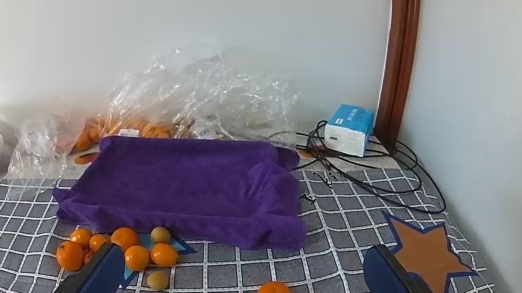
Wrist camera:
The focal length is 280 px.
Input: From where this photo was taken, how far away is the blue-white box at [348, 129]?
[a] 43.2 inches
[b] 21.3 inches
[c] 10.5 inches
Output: b
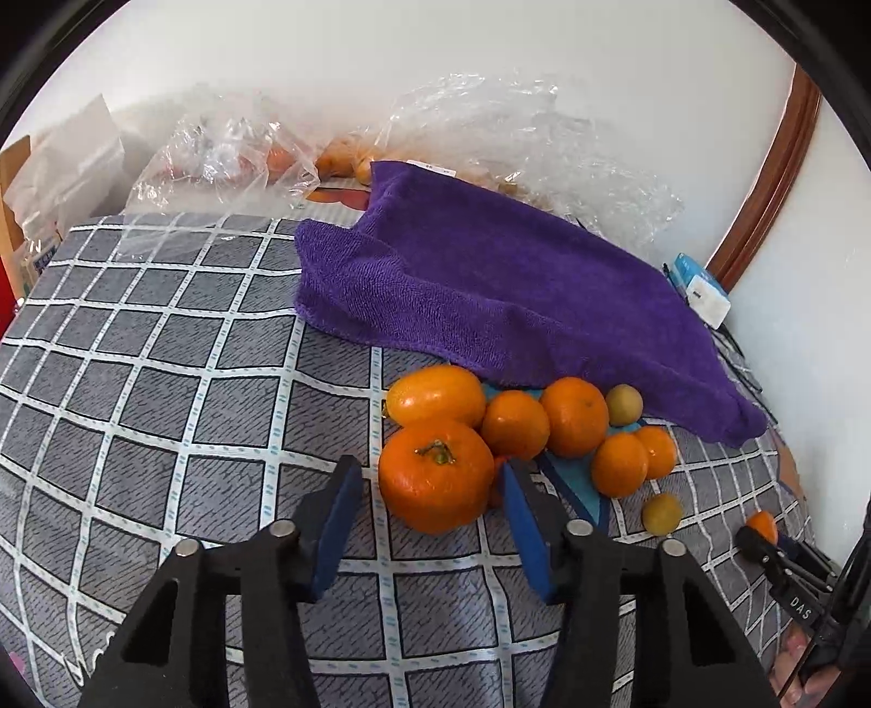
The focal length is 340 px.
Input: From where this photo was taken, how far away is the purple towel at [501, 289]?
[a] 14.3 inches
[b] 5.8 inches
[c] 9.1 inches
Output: c
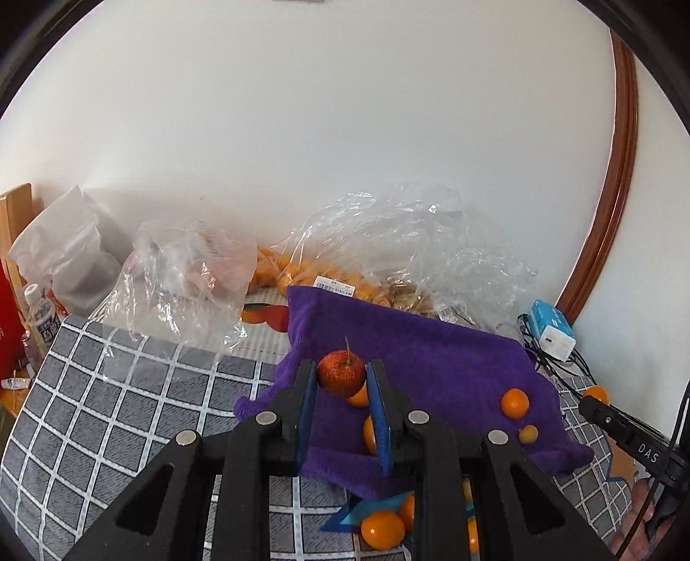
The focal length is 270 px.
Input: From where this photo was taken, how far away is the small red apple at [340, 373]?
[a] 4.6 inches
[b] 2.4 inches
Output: a
